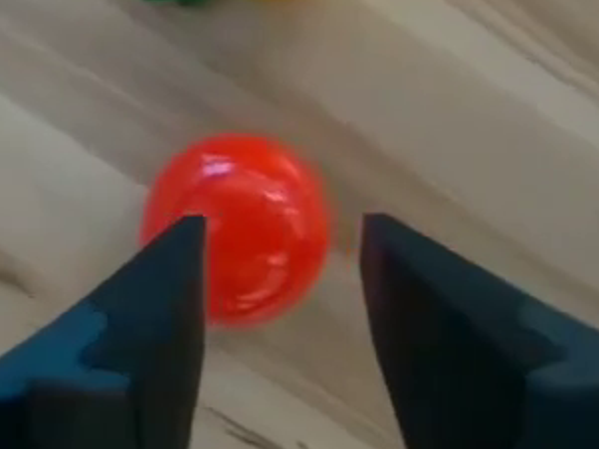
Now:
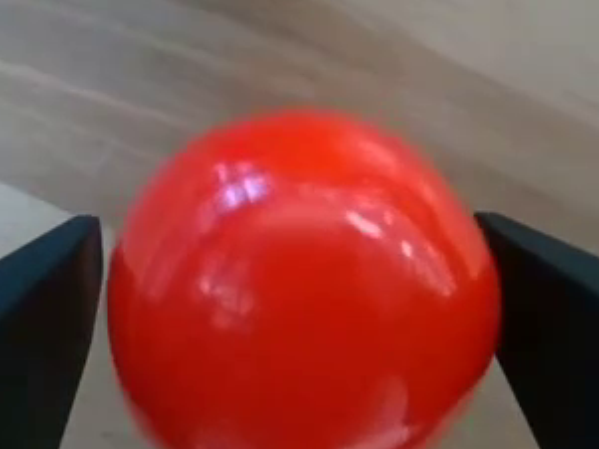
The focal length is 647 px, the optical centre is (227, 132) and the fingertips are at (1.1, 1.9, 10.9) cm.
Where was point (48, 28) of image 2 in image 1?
[129, 65]
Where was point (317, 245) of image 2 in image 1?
[250, 197]
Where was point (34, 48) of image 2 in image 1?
[119, 75]
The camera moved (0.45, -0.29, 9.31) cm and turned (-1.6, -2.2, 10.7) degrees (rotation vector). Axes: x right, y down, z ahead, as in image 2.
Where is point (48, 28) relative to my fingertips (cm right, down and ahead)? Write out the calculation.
Match in image 1: (129, 65)
Lens distortion: small
Without the rotation = (129, 65) rotated by (1.6, 2.2, -10.7) degrees = (142, 64)
Parallax in x = 142 - 48 = 94 px
Pixels from centre = 142 - 227 = -85 px
Depth = (focal length * move right - pixels from centre * move ahead) / parallax = (647 * 0.45 - (-85) * 9.31) / 94 = (291.15 - (-791.35)) / 94 = 1082.5 / 94 = 11.5 cm
Right of the camera = (x - centre x) * depth / focal length = (48 - 227) * 11.5 / 647 = -3.2 cm
Down from the camera = (y - centre y) * depth / focal length = (28 - 132) * 11.5 / 647 = -1.8 cm
Offset = (right, down, depth) - fingertips = (-3.2, -1.8, 11.5) - (1.1, 1.9, 10.9) = (-4.3, -3.7, 0.6) cm
Would closing now pinch that exact spot? no
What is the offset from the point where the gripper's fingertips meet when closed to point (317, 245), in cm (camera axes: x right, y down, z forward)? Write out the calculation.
Match in image 1: (250, 197)
Lens distortion: small
Without the rotation = (250, 197) rotated by (1.6, 2.2, -10.7) degrees = (285, 171)
Parallax in y = 171 - 245 = -74 px
Pixels from centre = 171 - 132 = 39 px
Depth = (focal length * move down - pixels from centre * move ahead) / parallax = (647 * (-0.29) - 39 * 9.31) / (-74) = (-187.63 - 363.09) / (-74) = -550.72 / (-74) = 7.4 cm
Right of the camera = (x - centre x) * depth / focal length = (317 - 227) * 7.4 / 647 = 1.0 cm
Down from the camera = (y - centre y) * depth / focal length = (245 - 132) * 7.4 / 647 = 1.3 cm
Offset = (right, down, depth) - fingertips = (1.0, 1.3, 7.4) - (1.1, 1.9, 10.9) = (-0.1, -0.6, -3.5) cm
Would closing now pinch that exact spot? maybe
